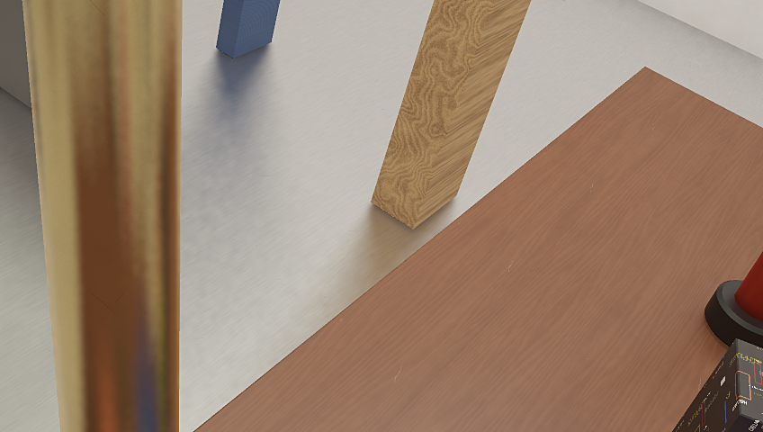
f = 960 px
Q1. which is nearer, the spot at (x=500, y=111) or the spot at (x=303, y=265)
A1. The spot at (x=303, y=265).

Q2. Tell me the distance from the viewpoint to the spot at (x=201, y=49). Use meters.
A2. 2.39 m.

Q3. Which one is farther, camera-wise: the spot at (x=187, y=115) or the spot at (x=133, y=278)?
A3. The spot at (x=187, y=115).

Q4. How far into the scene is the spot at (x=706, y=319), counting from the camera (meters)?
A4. 0.97 m.

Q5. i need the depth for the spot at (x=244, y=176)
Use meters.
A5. 2.03 m.

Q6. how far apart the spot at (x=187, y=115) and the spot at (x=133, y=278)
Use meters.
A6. 1.84 m.

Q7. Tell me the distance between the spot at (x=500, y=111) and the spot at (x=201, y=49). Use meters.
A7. 0.79 m.

